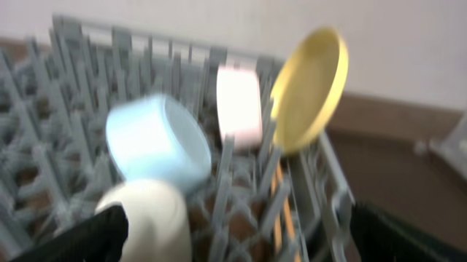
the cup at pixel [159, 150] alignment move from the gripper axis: 6.2cm left, 2.8cm down.
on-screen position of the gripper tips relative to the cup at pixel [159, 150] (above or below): Below.
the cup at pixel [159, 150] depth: 19.6cm.
